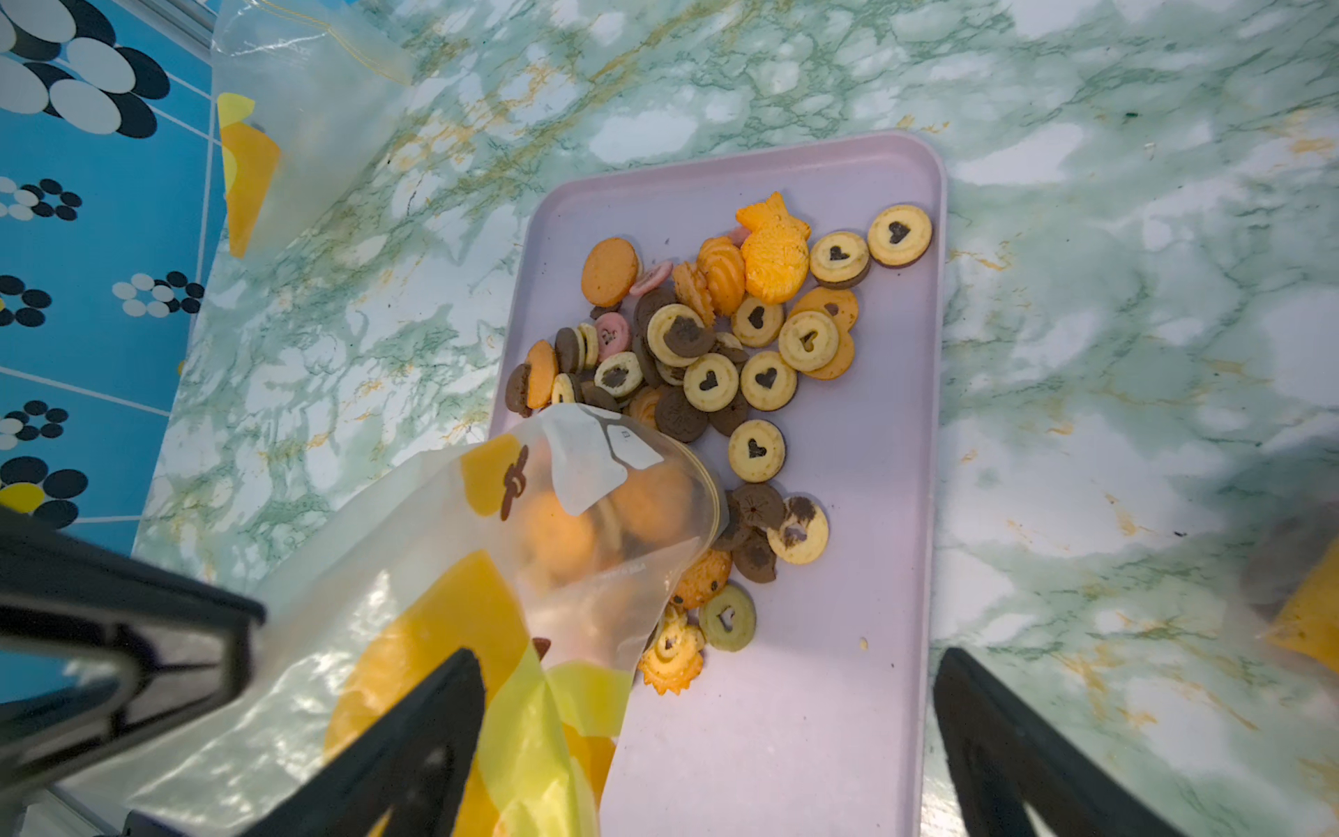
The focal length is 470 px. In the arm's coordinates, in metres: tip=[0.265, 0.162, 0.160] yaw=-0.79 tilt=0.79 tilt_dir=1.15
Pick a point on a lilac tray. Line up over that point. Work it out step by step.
Lilac tray: pixel (783, 748)
Going straight down, the gripper lands at: (801, 601)
Error right in the picture ≈ -0.011 m
Error up in the picture ≈ -0.061 m
Picture right, in the arm's axes = (cos(yaw), sin(yaw)) = (cos(-0.79), sin(-0.79)) = (0.704, -0.710)
Picture up, in the arm's axes = (-sin(yaw), cos(yaw)) = (0.710, 0.704)
Move = error right × picture right + error up × picture up = -0.011 × (0.704, -0.710) + (-0.061) × (0.710, 0.704) = (-0.051, -0.035) m
Target = tip + move = (0.265, 0.162) + (-0.051, -0.035) = (0.214, 0.127) m
Length of the move = √((-0.051)² + (-0.035)²) = 0.062 m
Lined up before moving (within 0.02 m)? 0.062 ≥ 0.02, so no
